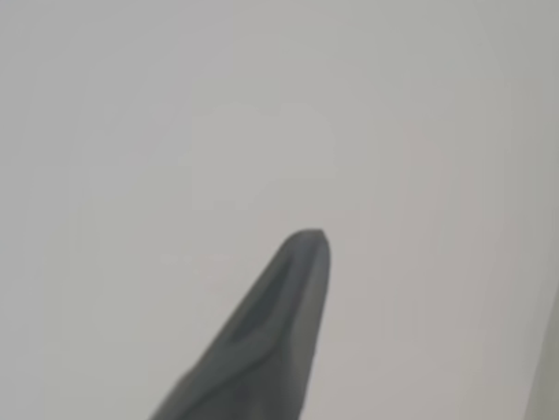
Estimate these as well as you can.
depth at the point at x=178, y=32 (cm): 60.4
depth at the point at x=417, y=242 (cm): 68.6
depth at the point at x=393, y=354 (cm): 75.2
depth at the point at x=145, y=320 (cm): 79.2
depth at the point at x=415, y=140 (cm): 62.1
